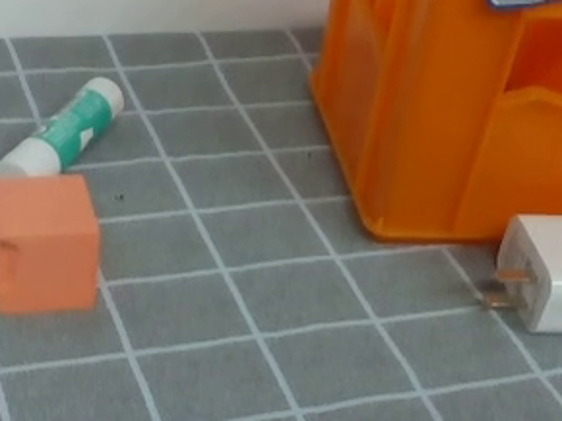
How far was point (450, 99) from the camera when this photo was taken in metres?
0.463

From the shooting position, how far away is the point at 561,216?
483 millimetres

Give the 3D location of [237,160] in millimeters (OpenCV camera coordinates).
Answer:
(-20, -23, 544)

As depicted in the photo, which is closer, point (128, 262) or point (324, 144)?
point (128, 262)

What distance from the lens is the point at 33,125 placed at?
1.791 ft

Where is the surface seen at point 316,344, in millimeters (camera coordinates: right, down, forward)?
(14, 51, 441)

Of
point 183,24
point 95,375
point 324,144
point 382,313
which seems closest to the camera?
point 95,375

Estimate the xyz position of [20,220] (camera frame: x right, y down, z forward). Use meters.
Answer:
(-0.095, 0.003, 0.423)

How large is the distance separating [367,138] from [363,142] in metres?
0.010

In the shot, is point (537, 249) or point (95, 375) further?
point (537, 249)

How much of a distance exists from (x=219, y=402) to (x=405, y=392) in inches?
2.71

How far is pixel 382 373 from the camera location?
1.417 ft

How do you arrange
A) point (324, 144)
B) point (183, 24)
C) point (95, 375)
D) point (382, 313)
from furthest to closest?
point (183, 24) → point (324, 144) → point (382, 313) → point (95, 375)

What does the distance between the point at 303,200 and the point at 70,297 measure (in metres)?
0.128

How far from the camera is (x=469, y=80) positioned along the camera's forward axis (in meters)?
0.458

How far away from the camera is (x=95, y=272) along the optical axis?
0.435 metres

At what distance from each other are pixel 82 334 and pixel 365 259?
128mm

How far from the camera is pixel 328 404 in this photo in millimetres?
414

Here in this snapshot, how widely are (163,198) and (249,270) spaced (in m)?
0.060

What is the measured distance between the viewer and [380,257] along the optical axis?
0.493 metres

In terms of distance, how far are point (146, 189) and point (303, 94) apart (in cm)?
12.1

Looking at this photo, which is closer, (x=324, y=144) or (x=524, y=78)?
(x=524, y=78)

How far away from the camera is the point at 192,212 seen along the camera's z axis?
50.4cm
